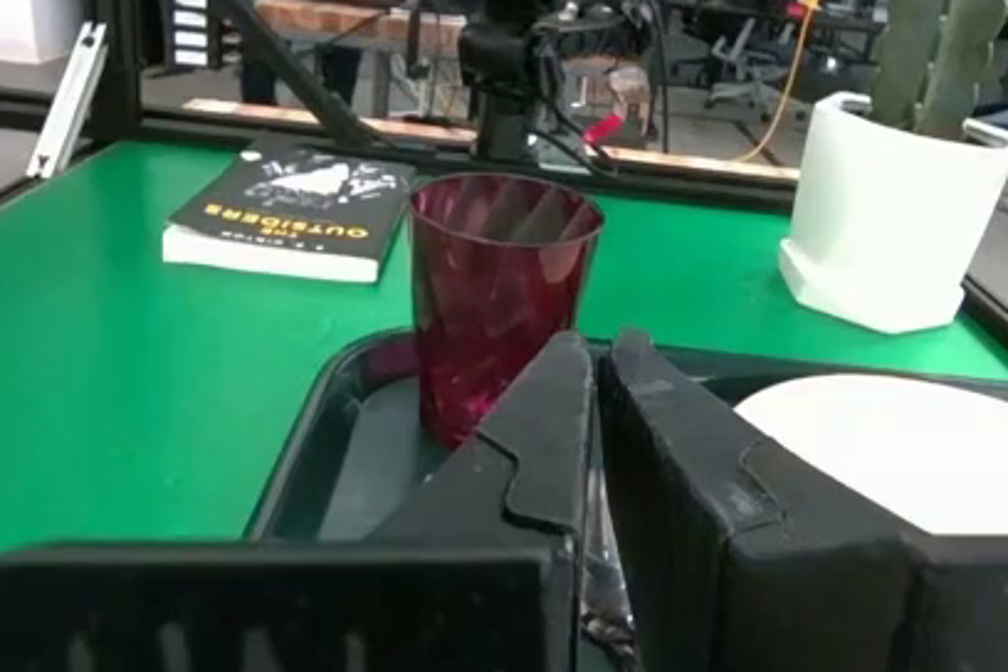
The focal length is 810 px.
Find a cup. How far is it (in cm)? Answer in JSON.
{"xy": [520, 292], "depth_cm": 34.2}
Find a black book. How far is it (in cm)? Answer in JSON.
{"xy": [295, 216], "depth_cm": 59.1}
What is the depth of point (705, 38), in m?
4.905
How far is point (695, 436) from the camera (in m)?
0.074
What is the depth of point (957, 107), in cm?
54.0
